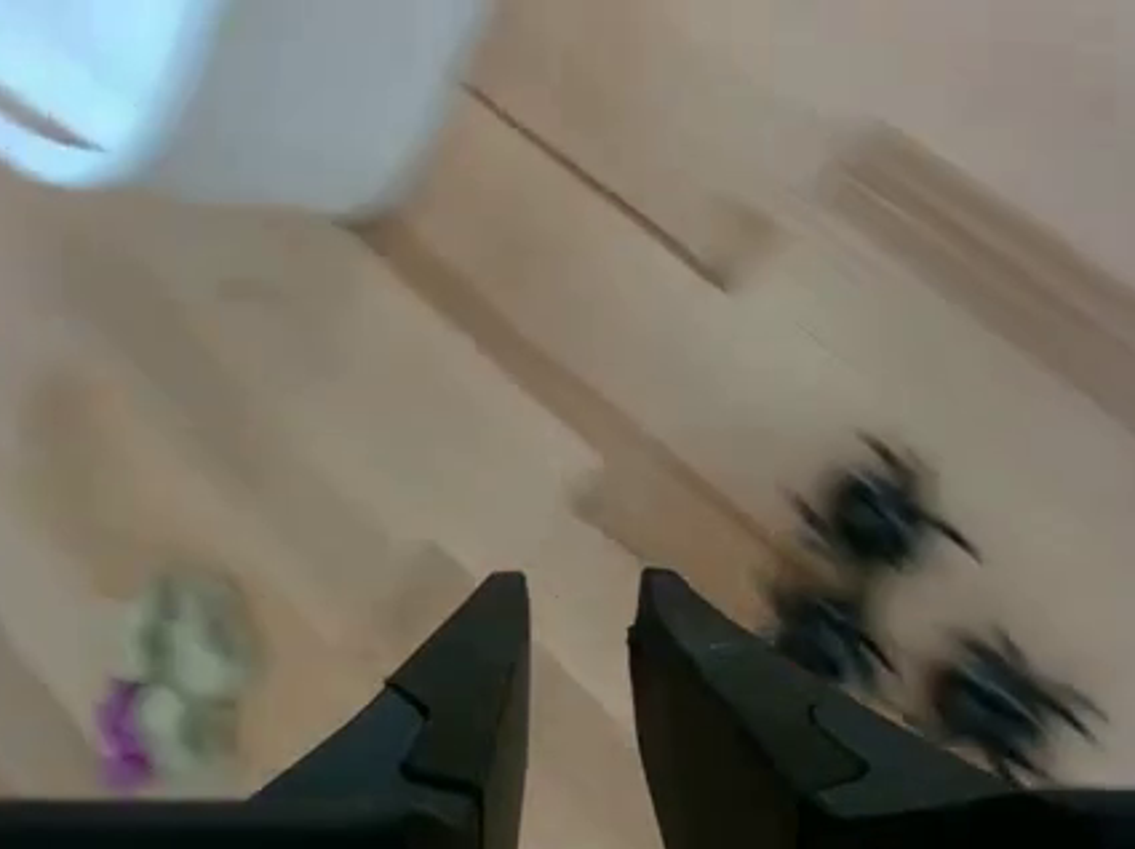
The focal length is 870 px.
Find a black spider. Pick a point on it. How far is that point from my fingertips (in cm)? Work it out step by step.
Where the fingertips would meet: at (596, 630), depth ≈ 10.9 cm
Black spider: at (877, 521), depth ≈ 16.9 cm
Ahead = object depth - fingertip depth = 16.9 - 10.9 = 6.0 cm
Right of the fingertips ≈ 6.0 cm
Down from the fingertips ≈ -1.1 cm
Straight-line distance = sqrt(ahead^2 + right^2 + down^2) = sqrt(6.0^2 + 6.0^2 + (-1.1)^2) = 8.6 cm
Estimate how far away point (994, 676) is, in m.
0.163
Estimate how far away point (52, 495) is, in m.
0.268
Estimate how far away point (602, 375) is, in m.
0.191
